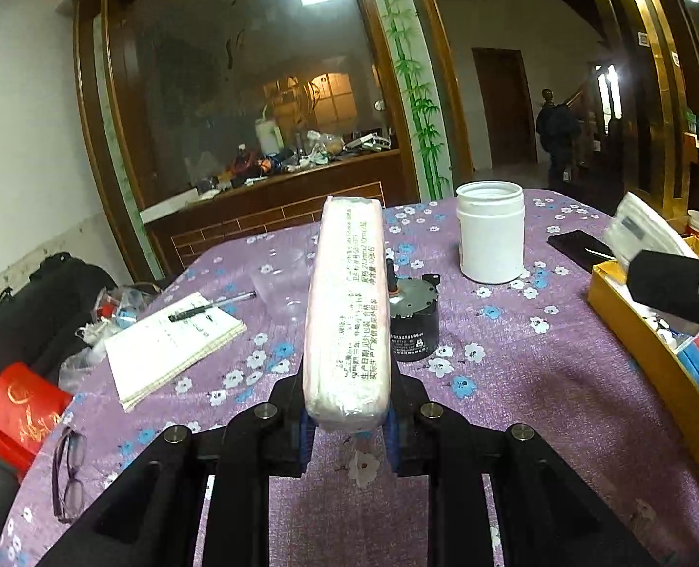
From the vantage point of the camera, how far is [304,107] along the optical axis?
3.657ft

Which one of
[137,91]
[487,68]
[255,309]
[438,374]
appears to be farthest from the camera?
[487,68]

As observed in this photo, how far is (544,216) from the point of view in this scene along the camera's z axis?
1.511ft

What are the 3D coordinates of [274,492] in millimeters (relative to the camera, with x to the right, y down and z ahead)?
(-50, 140, 162)

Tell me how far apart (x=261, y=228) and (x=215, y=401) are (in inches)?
39.45

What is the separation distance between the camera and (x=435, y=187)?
4.207 ft

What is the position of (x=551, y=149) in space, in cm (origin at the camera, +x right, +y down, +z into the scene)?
(209.8, -137.0, 237.6)

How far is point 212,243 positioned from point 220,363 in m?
1.038

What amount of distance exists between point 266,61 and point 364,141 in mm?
581

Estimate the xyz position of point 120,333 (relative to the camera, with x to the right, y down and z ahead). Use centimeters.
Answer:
(-35.2, 8.0, 36.3)

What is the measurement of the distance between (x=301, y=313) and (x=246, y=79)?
1217 millimetres

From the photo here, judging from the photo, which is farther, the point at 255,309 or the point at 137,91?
the point at 137,91

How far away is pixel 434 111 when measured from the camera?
111.7cm

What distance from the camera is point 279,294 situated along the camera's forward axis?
0.407 m

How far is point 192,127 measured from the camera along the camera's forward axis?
44.89 inches

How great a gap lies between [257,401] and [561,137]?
3323mm

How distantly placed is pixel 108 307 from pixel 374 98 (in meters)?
1.353

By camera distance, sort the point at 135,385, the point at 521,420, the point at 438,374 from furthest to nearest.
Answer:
the point at 135,385 > the point at 438,374 > the point at 521,420

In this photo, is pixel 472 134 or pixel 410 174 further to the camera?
pixel 472 134

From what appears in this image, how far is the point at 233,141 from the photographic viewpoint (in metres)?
1.190

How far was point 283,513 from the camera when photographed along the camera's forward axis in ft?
0.483

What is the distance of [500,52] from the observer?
3213 millimetres

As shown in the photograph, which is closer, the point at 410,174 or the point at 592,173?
the point at 410,174
